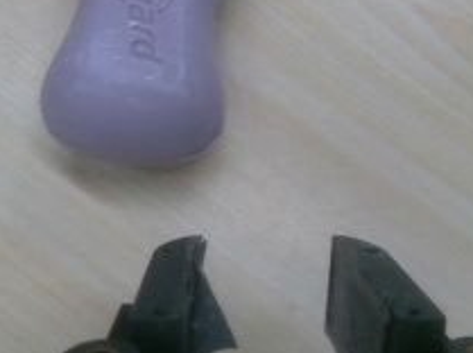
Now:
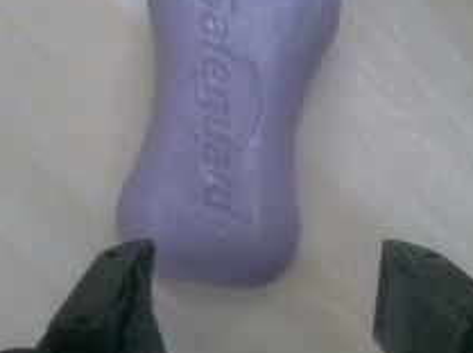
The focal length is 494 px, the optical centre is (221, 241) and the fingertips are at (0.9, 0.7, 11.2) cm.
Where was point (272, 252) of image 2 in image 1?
[199, 104]
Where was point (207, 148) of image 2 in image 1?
[132, 8]
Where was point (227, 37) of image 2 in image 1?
out of view
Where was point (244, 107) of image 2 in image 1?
out of view
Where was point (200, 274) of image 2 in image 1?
[127, 131]
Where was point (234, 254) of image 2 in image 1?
[161, 102]
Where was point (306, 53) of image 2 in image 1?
out of view
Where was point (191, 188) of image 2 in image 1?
[117, 40]
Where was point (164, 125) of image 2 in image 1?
out of view
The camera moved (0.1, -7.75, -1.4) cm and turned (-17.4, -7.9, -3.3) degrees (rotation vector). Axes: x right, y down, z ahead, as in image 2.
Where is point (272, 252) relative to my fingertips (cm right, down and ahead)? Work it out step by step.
Same point in image 1: (199, 104)
Lens distortion: small
Without the rotation = (199, 104) rotated by (17.4, 7.9, 3.3) degrees = (284, -79)
Shift in y = -79 - 252 = -331 px
Pixels from centre = -79 - 241 = -320 px
Depth = (focal length * move down - pixels from centre * move ahead) / shift = (494 * (-7.75) - (-320) * (-1.4)) / (-331) = (-3828.5 - 448) / (-331) = -4276.5 / (-331) = 12.9 cm
Right of the camera = (x - centre x) * depth / focal length = (272 - 221) * 12.9 / 494 = 1.3 cm
Down from the camera = (y - centre y) * depth / focal length = (252 - 241) * 12.9 / 494 = 0.3 cm
From the fingertips = (right, down, depth) - fingertips = (1.3, 0.3, 12.9) - (0.9, 0.7, 11.2) = (0.4, -0.4, 1.7) cm
If I closed now, would that point be between the fingertips? no
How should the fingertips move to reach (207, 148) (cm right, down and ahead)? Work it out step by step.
Same point in image 1: (132, 8)
Lens distortion: small
Without the rotation = (132, 8) rotated by (17.4, 7.9, 3.3) degrees = (211, -212)
Shift in y = -212 - 148 = -360 px
Pixels from centre = -212 - 241 = -453 px
Depth = (focal length * move down - pixels from centre * move ahead) / shift = (494 * (-7.75) - (-453) * (-1.4)) / (-360) = (-3828.5 - 634.2) / (-360) = -4462.7 / (-360) = 12.4 cm
Right of the camera = (x - centre x) * depth / focal length = (207 - 221) * 12.4 / 494 = -0.4 cm
Down from the camera = (y - centre y) * depth / focal length = (148 - 241) * 12.4 / 494 = -2.3 cm
From the fingertips = (right, down, depth) - fingertips = (-0.4, -2.3, 12.4) - (0.9, 0.7, 11.2) = (-1.3, -3.0, 1.2) cm
If I closed now, would that point be between the fingertips? no
